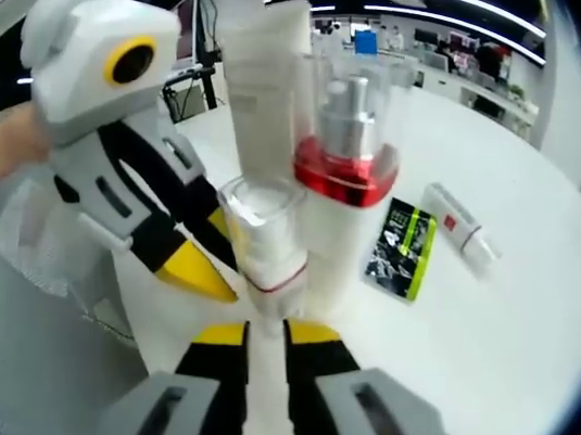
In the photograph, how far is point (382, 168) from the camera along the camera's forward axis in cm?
7.6

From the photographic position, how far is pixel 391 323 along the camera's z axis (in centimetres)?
15.3

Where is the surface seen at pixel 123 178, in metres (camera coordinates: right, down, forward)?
(-0.085, -0.020, 0.093)

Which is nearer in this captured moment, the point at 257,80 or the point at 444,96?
the point at 257,80

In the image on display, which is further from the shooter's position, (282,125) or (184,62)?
(184,62)

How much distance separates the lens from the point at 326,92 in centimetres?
6.5

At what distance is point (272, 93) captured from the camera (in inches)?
3.35

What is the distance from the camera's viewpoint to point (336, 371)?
0.064 metres

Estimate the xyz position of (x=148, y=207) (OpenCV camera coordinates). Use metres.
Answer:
(-0.070, -0.005, 0.098)

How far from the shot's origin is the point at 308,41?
6.7 centimetres

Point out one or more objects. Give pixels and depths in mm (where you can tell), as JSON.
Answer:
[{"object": "big white REVITALIFT tube", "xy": [265, 78], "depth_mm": 83}, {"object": "small clear-capped bottle", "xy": [265, 234]}, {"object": "tall pump bottle", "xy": [346, 166], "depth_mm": 73}, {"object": "green-black sachet", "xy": [401, 244], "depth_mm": 205}]

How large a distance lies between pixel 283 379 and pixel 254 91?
0.566ft

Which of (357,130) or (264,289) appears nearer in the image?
(357,130)

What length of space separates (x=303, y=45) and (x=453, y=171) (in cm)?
35.1

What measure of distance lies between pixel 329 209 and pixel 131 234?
0.089 m

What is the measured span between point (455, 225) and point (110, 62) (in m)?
0.297

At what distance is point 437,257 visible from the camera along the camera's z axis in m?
0.193

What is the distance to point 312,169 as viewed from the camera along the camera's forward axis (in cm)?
7.9
